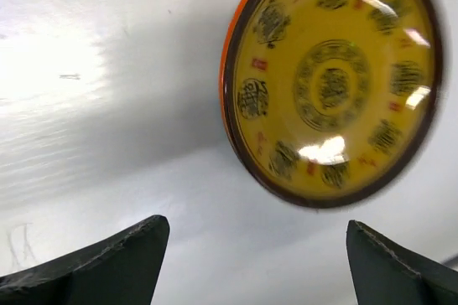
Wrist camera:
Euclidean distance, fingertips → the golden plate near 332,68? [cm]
10.9 centimeters.
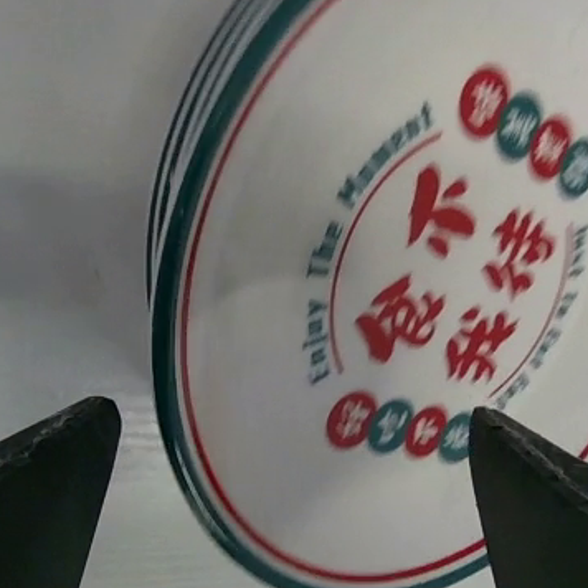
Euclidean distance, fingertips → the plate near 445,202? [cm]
8.0 centimeters.
